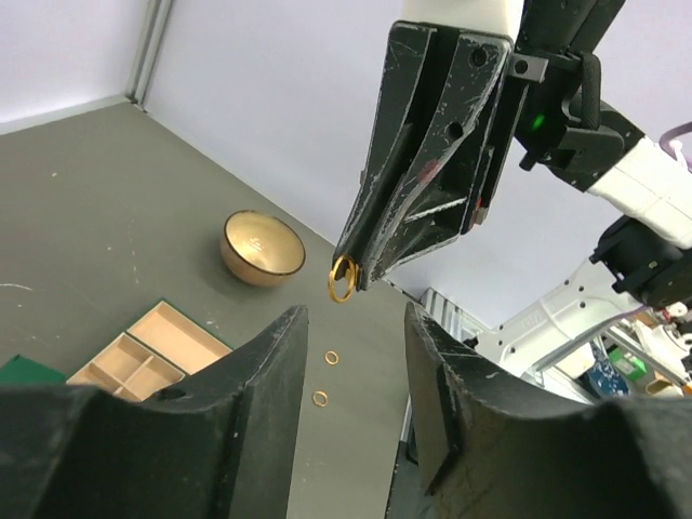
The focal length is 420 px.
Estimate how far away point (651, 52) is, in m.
0.635
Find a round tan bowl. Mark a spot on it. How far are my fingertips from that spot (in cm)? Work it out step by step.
Where the fingertips would meet: pixel (354, 314), depth ≈ 14.9 cm
Round tan bowl: pixel (263, 251), depth ≈ 68.1 cm
Forward = object depth - fingertip depth = 68.1 - 14.9 = 53.2 cm
Right of the fingertips ≈ -14.3 cm
Down from the fingertips ≈ -3.3 cm
Straight-line distance = √(forward² + right² + down²) = √(53.2² + (-14.3)² + (-3.3)²) = 55.2 cm
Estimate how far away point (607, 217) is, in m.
0.759
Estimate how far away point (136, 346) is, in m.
0.465
